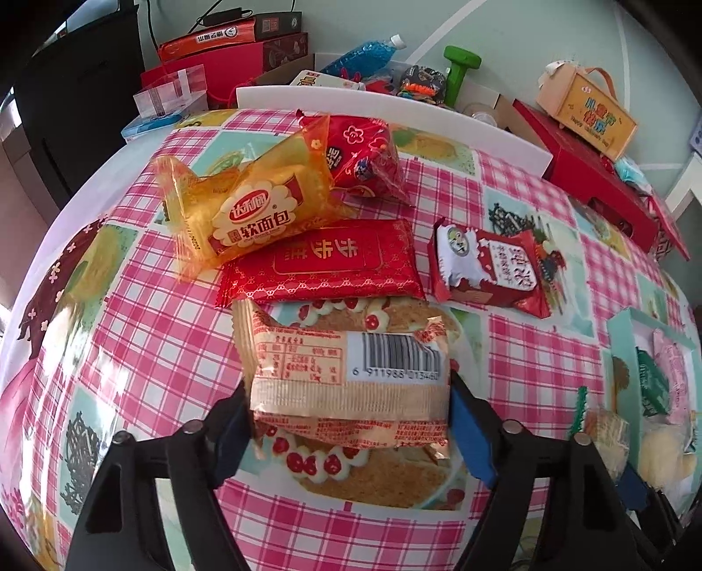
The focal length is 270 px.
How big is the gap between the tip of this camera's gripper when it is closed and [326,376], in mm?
44

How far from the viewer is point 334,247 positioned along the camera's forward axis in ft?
0.50

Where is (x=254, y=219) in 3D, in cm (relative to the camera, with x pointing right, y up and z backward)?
(-4.5, 3.9, -11.7)

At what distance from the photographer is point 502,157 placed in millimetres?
250

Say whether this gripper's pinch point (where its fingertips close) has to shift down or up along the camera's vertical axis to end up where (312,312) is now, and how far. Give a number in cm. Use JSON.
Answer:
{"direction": "up", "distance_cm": 2.9}

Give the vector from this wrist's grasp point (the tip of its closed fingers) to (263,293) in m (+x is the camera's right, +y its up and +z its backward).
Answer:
(-0.045, 0.039, -0.006)

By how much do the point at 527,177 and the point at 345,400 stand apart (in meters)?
0.29

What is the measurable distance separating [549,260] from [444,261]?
124 millimetres

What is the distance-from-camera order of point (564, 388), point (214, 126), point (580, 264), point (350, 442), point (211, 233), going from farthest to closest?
point (214, 126), point (580, 264), point (564, 388), point (211, 233), point (350, 442)

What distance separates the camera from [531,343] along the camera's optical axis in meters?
0.15

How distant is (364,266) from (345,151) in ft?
0.24

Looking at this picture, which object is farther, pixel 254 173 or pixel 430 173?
pixel 430 173

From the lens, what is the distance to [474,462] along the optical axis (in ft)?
0.23

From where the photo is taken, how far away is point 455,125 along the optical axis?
23.9cm

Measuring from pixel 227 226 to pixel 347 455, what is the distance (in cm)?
11.9

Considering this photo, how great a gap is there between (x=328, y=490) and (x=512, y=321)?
0.15 meters

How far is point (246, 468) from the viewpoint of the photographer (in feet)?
0.33

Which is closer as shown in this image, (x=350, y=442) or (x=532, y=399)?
(x=350, y=442)

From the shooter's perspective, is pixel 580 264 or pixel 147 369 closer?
pixel 147 369

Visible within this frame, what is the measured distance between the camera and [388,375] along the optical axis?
9.1 centimetres

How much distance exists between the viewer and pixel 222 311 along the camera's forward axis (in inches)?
5.47

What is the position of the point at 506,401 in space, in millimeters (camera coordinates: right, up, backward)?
(89, -57, -128)

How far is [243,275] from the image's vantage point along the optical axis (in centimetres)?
14.2

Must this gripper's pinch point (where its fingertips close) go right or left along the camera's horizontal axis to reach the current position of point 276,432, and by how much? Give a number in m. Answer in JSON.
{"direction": "left", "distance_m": 0.034}

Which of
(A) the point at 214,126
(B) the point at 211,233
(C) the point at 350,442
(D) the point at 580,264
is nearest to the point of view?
(C) the point at 350,442

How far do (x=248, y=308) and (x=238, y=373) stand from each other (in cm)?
4.3

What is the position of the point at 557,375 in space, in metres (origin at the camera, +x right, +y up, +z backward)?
(0.140, -0.050, -0.137)
